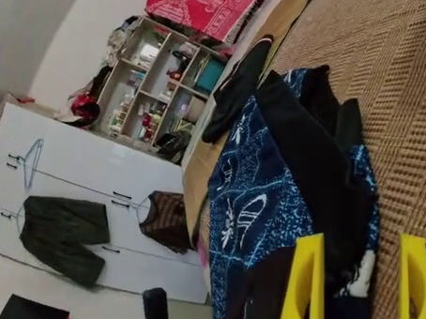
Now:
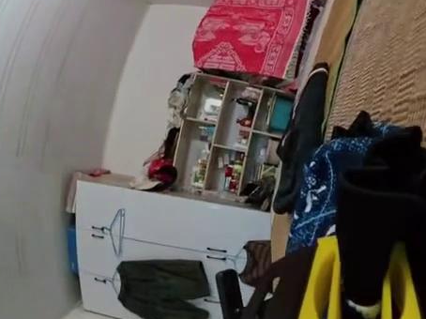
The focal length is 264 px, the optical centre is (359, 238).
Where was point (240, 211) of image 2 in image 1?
[151, 160]
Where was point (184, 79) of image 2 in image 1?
[131, 20]
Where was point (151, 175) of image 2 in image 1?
[74, 110]
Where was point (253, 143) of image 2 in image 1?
[177, 96]
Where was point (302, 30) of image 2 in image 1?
[253, 2]
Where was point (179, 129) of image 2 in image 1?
[112, 69]
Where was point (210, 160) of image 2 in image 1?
[132, 106]
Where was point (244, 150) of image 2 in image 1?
[167, 102]
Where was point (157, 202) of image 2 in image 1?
[75, 137]
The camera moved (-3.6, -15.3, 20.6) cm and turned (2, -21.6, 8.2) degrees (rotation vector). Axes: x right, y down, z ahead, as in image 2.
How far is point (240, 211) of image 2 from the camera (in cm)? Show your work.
Same point in image 1: (151, 160)
Lens distortion: too large to triangulate
Depth ≈ 213.8 cm
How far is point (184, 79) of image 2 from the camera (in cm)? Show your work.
Same point in image 1: (131, 20)
Lens distortion: too large to triangulate
Depth ≈ 202.7 cm
